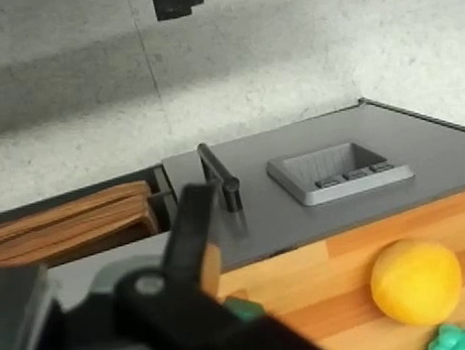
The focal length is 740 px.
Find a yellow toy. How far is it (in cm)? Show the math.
Location: (417, 264)
Opposite edges: (372, 277), (460, 287)
Span in the image = sqrt((460 - 372)^2 + (287 - 277)^2) = 89 px
True span ≈ 6.9 cm
Depth = focal length * true span / span in the image = 740 * 6.9 / 89 = 57.4 cm
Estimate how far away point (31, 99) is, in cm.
107.0
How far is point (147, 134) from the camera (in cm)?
111.5
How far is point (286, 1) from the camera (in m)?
1.137
